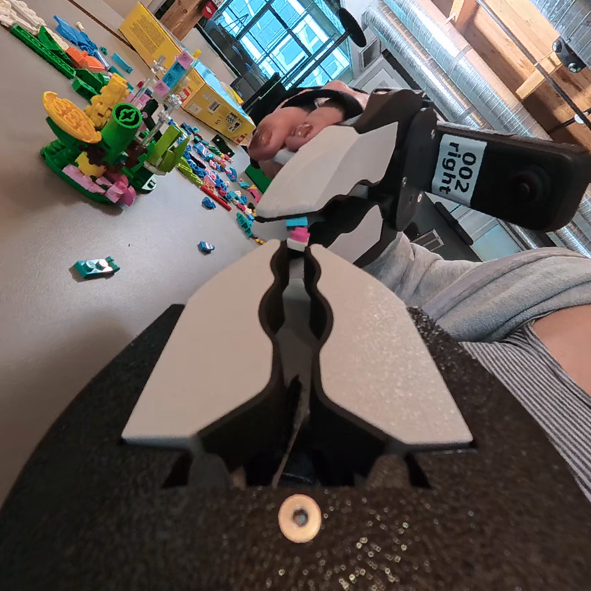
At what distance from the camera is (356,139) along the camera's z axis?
144 millimetres

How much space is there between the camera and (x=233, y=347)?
0.083 m

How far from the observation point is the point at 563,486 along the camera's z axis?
0.059m

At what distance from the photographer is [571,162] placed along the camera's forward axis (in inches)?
6.48

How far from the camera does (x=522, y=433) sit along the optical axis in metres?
0.067

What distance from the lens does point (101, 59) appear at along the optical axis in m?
0.389

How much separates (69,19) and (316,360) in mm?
556

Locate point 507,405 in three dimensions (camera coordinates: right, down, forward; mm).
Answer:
(42, 21, 72)

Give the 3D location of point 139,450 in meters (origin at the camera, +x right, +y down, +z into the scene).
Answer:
(-0.027, 0.027, 0.064)

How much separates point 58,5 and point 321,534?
59.7 cm

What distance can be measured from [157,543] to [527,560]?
0.048m

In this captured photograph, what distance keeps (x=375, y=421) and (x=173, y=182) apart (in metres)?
0.333

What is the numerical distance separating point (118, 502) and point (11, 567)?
0.014 m

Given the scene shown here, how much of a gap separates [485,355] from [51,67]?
0.424m

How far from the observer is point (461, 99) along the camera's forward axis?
4813 millimetres

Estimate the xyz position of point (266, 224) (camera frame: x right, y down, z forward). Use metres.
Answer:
(-0.015, -0.039, 0.189)

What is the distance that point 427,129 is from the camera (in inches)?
7.75

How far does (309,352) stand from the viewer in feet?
1.123
